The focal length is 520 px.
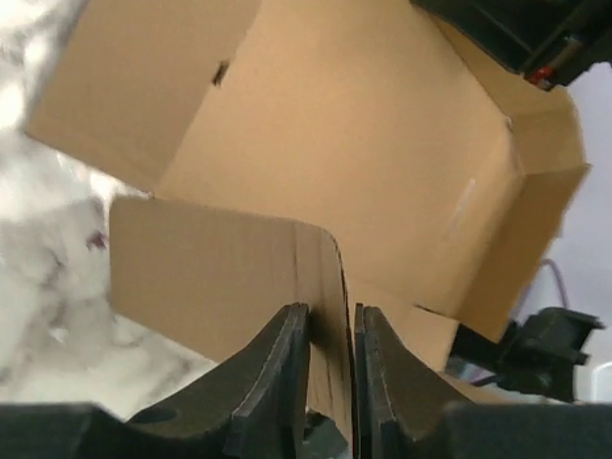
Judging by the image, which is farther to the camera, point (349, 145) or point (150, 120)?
point (349, 145)

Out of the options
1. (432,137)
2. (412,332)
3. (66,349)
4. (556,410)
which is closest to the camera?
(556,410)

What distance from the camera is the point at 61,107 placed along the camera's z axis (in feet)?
0.696

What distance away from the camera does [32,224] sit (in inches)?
8.93

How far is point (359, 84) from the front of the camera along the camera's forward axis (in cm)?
31.7

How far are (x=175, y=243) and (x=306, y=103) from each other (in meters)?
0.123

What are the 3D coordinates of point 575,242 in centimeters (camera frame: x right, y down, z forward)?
(40.9, 1.9, 74.5)

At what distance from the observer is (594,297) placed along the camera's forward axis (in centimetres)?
76.1

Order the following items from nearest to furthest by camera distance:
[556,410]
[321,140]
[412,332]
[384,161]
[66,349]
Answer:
[556,410] → [66,349] → [321,140] → [384,161] → [412,332]

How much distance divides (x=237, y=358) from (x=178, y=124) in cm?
13.1

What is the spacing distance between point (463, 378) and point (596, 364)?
163mm

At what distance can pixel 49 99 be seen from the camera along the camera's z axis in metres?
0.213

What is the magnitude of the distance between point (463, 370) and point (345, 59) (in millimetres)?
392

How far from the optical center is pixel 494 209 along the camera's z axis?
0.487m

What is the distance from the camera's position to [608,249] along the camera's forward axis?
0.713 meters

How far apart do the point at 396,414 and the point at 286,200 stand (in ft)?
0.801

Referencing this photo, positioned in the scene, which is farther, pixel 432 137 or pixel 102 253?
pixel 432 137

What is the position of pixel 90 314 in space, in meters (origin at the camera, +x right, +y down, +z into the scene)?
(-0.102, 0.041, 0.254)

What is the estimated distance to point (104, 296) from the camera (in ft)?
0.845

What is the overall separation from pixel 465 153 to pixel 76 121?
309 millimetres

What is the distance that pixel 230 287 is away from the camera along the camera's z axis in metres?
0.184

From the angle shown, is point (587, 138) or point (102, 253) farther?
point (587, 138)

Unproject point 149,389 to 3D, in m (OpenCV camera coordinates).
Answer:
(-0.086, 0.089, 0.290)
